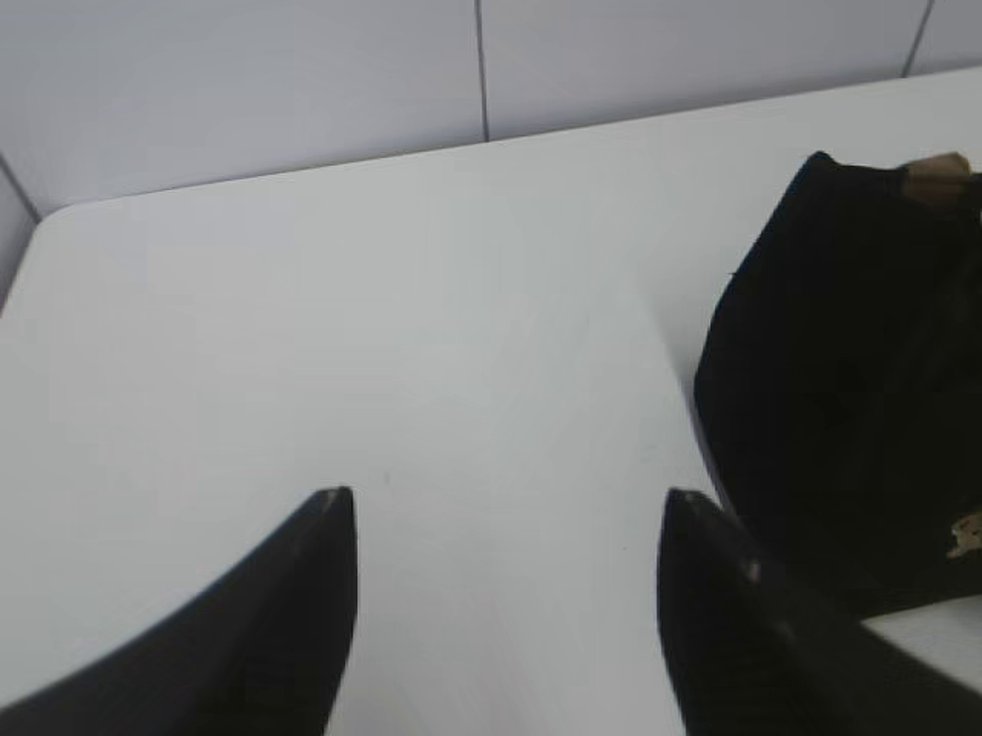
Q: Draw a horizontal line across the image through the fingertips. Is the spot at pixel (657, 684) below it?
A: Yes.
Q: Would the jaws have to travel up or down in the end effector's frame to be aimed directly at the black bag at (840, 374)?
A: Move the gripper down.
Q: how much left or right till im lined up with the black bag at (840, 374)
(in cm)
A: Just about 13 centimetres right.
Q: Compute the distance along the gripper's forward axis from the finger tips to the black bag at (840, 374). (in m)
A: 0.17 metres or so.
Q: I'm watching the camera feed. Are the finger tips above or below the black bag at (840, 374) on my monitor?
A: The finger tips appear below the black bag at (840, 374) in the picture.
